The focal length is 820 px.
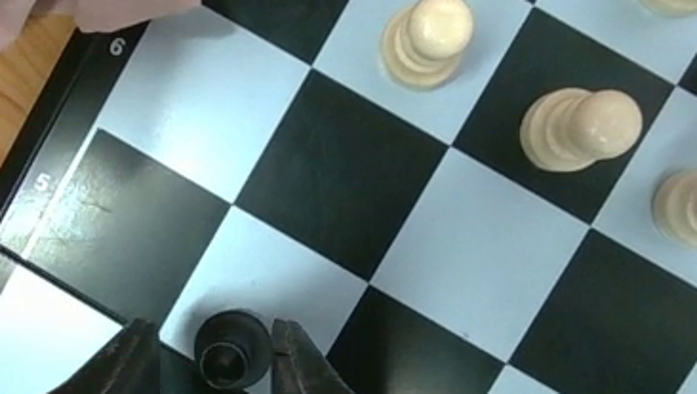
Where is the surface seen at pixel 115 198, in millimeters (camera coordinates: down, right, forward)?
(0, -48, 164)

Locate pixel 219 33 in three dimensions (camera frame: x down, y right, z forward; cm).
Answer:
(-3.3, -2.6, 16.4)

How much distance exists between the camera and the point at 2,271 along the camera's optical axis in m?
0.163

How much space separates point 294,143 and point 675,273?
0.259ft

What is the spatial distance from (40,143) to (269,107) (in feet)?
0.156

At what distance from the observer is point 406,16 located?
0.507ft

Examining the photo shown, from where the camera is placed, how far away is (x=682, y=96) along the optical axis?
6.63 inches

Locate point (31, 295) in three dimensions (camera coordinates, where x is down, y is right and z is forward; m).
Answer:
(0.020, -0.066, 0.163)

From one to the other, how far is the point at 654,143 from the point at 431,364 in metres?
0.061

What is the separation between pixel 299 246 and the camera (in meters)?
0.165

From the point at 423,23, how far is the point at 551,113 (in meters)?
0.033

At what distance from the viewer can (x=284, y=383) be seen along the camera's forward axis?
0.357ft

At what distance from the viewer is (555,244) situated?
16.7 cm

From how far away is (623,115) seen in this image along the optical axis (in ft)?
0.459

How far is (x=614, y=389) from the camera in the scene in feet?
0.552

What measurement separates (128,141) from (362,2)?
54 mm

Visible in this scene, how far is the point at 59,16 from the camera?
17.8 centimetres

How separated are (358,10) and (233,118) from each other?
0.033 metres
